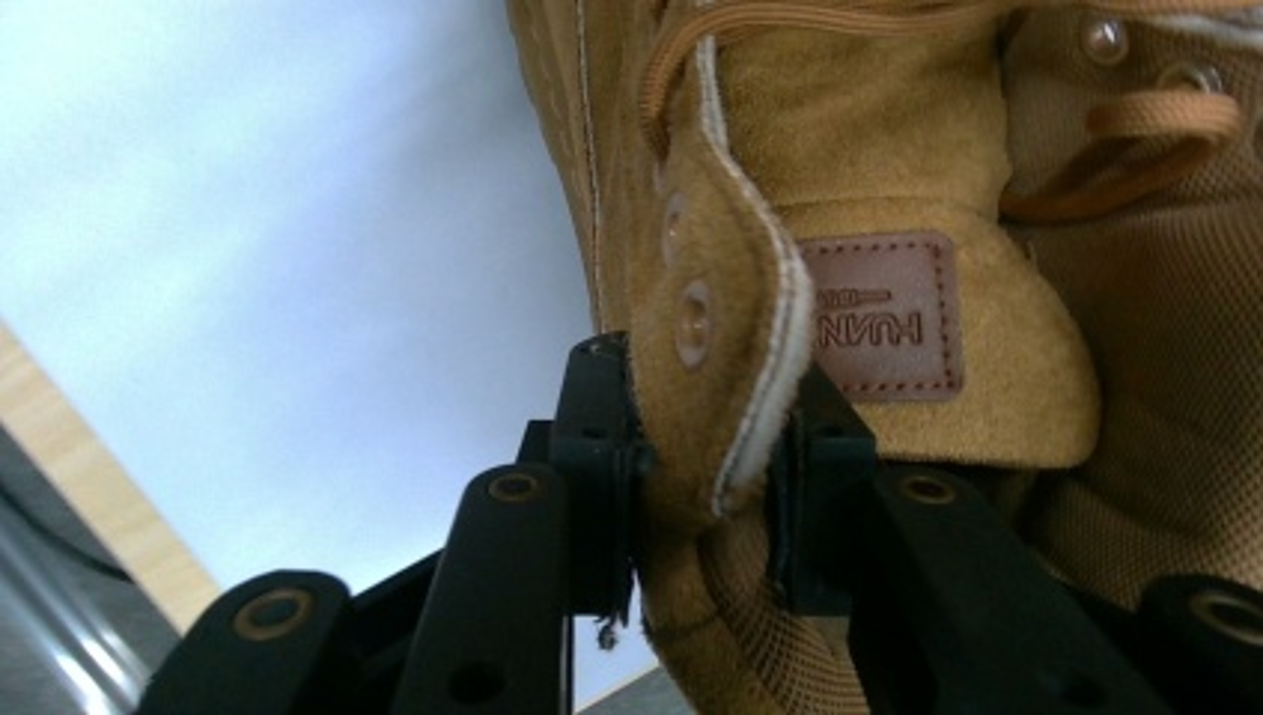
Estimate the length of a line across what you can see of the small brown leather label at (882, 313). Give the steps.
Actual span ≈ 2.4 cm
Opposite edges: (876, 233), (890, 400)
Span in pixels = √((890 − 876)² + (400 − 233)²) = 168 px
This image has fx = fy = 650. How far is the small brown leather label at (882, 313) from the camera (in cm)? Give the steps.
Depth = focal length × actual span ÷ span in pixels = 650 × 2.4 ÷ 168 = 9.3 cm
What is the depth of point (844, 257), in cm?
9.4
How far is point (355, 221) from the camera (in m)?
0.204
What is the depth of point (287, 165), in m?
0.199
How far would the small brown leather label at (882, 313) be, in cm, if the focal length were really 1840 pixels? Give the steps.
Depth = focal length × actual span ÷ span in pixels = 1840 × 2.4 ÷ 168 = 26.3 cm
